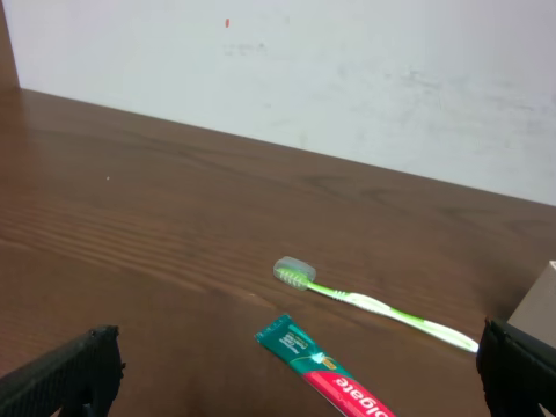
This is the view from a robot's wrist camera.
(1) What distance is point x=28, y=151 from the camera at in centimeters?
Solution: roughly 49.3cm
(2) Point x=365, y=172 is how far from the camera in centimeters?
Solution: roughly 59.1cm
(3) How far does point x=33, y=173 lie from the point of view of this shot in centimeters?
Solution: roughly 45.3cm
